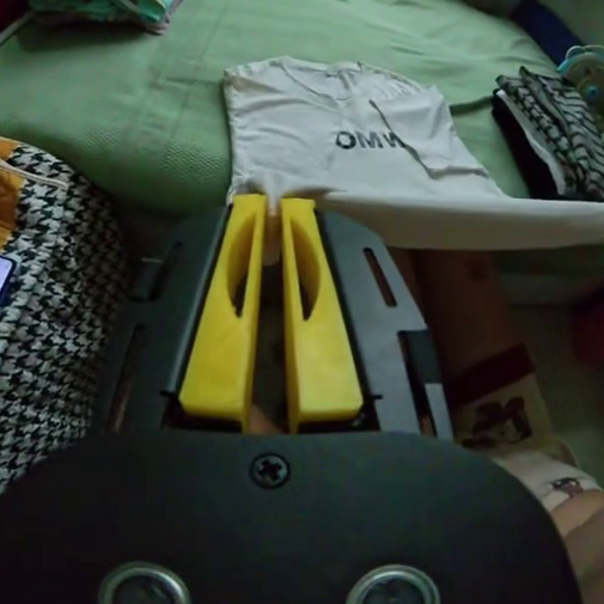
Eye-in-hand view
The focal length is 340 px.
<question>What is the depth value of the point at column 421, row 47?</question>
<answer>89.9 centimetres.</answer>
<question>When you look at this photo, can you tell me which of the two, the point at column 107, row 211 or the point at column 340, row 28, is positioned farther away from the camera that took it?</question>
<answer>The point at column 340, row 28.</answer>
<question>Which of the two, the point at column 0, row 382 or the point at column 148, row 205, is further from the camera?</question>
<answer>The point at column 148, row 205.</answer>
